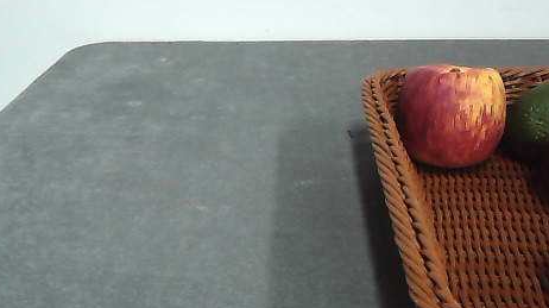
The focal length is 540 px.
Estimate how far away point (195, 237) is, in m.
0.349
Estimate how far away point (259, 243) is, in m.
0.341
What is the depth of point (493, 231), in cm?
32.4
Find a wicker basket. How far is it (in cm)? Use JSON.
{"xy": [477, 237], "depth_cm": 31.9}
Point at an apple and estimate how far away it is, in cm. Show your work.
Location: (450, 108)
Opposite edges: (445, 167), (456, 65)
Apparent size = √((456 − 445)² + (167 − 65)²) = 103 px
True size ≈ 6.8 cm
Depth = focal length × true size ÷ apparent size = 540 × 6.8 ÷ 103 = 35.7 cm
